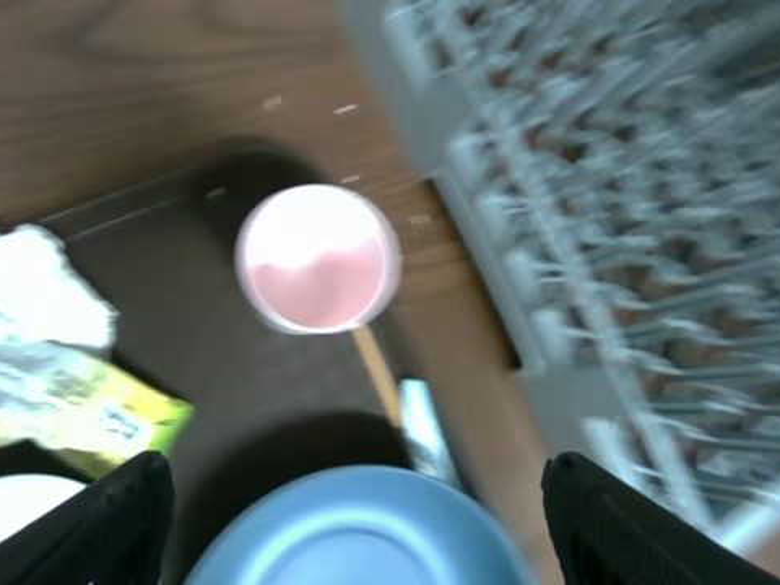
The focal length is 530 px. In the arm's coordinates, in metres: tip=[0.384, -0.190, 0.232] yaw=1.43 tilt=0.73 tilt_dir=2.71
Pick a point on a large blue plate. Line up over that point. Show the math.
Large blue plate: pixel (364, 525)
Where the gripper would land: (262, 438)
Error right in the picture ≈ 0.063 m
Error up in the picture ≈ -0.051 m
Picture right, in the arm's axes = (cos(yaw), sin(yaw)) = (cos(1.43), sin(1.43)) = (0.140, 0.990)
Picture up, in the arm's axes = (-sin(yaw), cos(yaw)) = (-0.990, 0.140)
Move = error right × picture right + error up × picture up = 0.063 × (0.140, 0.990) + (-0.051) × (-0.990, 0.140) = (0.059, 0.055) m
New position = tip + move = (0.384, -0.190) + (0.059, 0.055) = (0.443, -0.135) m
Length of the move = √(0.059² + 0.055²) = 0.081 m
Lined up already (within 0.02 m)? 0.081 ≥ 0.02, so no
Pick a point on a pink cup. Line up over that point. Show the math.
Pink cup: pixel (317, 244)
Where the gripper would land: (262, 438)
Error right in the picture ≈ 0.020 m
Error up in the picture ≈ 0.103 m
Picture right, in the arm's axes = (cos(yaw), sin(yaw)) = (cos(1.43), sin(1.43)) = (0.140, 0.990)
Picture up, in the arm's axes = (-sin(yaw), cos(yaw)) = (-0.990, 0.140)
Move = error right × picture right + error up × picture up = 0.020 × (0.140, 0.990) + 0.103 × (-0.990, 0.140) = (-0.099, 0.034) m
New position = tip + move = (0.384, -0.190) + (-0.099, 0.034) = (0.285, -0.156) m
Length of the move = √((-0.099)² + 0.034²) = 0.105 m
Lined up already (within 0.02 m)? 0.105 ≥ 0.02, so no
